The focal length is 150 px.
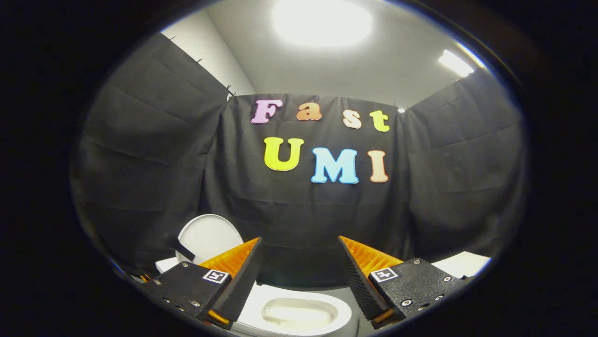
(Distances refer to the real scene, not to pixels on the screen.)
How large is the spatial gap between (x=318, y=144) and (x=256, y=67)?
2.454 m

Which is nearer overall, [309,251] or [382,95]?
[309,251]

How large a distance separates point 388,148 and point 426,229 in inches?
34.75

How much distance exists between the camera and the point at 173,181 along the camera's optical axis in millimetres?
779

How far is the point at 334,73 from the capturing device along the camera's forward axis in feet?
6.757

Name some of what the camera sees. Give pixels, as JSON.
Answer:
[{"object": "glossy white ceramic toilet bowl", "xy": [299, 313]}, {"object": "flat white block", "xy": [460, 265]}, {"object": "smooth white oval toilet lid", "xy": [205, 236]}]

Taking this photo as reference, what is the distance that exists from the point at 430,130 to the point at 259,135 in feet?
5.010

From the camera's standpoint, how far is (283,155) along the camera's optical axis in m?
1.219

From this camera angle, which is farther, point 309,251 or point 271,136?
point 271,136

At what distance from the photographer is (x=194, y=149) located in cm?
100.4

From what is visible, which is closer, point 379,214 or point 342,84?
point 379,214

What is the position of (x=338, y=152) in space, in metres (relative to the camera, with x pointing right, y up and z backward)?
(0.291, 0.206, -1.230)

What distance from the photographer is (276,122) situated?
4.413ft

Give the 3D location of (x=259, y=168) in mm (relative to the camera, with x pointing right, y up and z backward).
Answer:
(-336, 53, -1171)

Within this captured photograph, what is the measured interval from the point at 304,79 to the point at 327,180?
246.0 cm

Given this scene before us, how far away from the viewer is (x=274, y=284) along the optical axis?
912mm

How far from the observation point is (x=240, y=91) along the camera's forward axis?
7.438 ft

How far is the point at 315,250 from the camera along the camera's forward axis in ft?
3.261
